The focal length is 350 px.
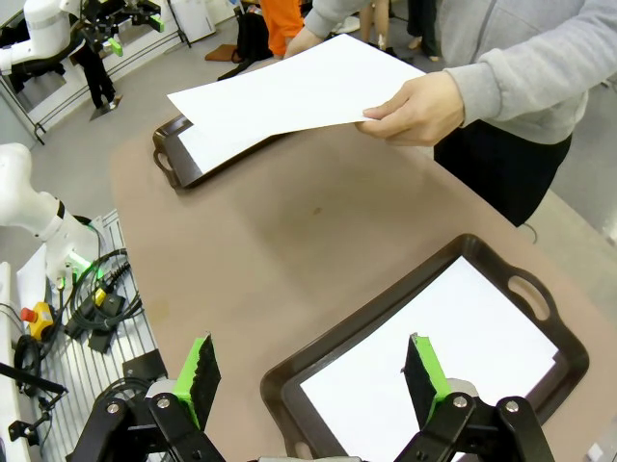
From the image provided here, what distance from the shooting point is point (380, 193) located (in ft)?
1.978

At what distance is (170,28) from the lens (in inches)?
130.04

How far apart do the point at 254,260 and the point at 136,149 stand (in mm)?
547

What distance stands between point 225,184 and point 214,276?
213mm

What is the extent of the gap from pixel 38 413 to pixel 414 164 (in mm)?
1056

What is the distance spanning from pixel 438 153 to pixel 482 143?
0.577ft

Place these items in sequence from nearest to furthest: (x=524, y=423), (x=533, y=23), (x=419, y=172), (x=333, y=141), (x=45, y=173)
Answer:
(x=524, y=423) < (x=533, y=23) < (x=419, y=172) < (x=333, y=141) < (x=45, y=173)

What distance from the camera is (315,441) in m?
0.399

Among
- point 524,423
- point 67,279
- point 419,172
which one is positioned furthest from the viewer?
point 67,279

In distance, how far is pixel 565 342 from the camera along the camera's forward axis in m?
0.378

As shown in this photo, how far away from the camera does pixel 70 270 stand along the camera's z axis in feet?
2.534

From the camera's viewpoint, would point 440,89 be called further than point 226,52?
No

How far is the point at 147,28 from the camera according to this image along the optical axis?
10.413 feet

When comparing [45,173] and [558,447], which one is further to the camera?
[45,173]

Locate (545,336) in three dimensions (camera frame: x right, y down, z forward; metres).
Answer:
(0.336, 0.137, 0.403)

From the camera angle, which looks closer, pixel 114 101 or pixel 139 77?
pixel 114 101

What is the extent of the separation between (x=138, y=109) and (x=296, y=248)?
2967 mm

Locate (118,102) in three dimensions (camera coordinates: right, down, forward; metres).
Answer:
(-1.956, -1.409, 2.986)

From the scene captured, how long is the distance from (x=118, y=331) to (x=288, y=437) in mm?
536

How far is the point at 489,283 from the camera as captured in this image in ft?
1.533

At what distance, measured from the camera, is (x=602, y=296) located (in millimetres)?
1128

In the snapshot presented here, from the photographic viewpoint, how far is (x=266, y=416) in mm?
434

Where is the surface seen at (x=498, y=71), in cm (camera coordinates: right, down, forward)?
(22.2, -19.8, 33.2)
